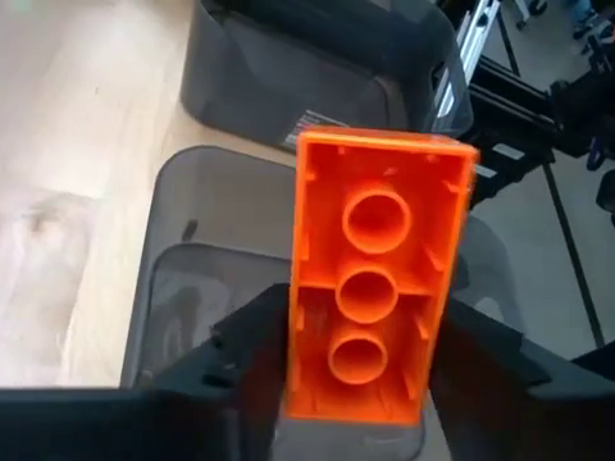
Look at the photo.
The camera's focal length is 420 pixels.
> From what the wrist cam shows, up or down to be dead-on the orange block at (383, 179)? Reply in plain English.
Go up.
